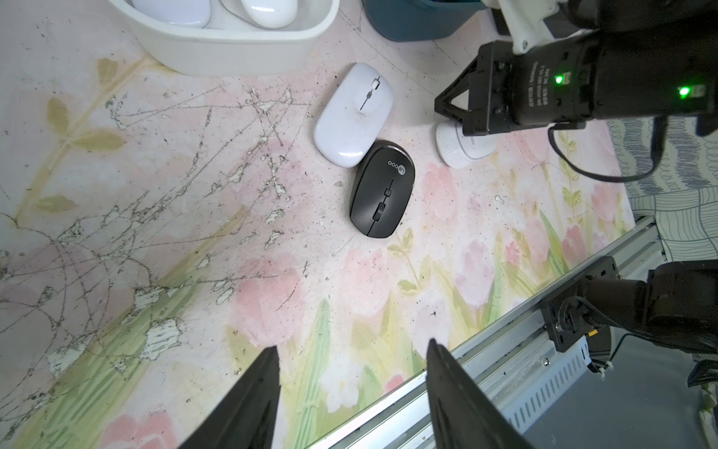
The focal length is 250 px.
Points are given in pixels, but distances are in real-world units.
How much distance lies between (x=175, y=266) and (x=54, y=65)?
158 millimetres

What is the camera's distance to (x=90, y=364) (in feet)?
0.560

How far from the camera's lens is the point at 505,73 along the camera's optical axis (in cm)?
20.8

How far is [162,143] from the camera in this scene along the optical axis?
0.201 m

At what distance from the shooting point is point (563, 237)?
39.4cm

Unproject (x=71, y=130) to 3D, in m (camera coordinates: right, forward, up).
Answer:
(-0.202, 0.180, 0.060)

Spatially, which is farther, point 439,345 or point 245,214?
point 245,214

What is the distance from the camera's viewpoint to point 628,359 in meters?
0.418

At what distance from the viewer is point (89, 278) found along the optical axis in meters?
0.175

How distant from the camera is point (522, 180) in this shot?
37.0 centimetres

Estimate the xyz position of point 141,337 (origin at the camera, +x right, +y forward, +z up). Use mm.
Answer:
(-154, 183, -81)

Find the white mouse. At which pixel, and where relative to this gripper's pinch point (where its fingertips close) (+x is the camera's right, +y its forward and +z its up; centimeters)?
[353,117], offset (0.0, 14.8, 14.2)

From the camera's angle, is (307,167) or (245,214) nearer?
(245,214)

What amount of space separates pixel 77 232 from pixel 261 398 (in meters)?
0.198

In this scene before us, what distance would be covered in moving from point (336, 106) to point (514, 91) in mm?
154

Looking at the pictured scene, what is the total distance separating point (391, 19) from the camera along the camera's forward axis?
0.271 m

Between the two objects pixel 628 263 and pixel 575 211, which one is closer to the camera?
pixel 575 211

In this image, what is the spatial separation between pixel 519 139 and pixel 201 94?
415 millimetres
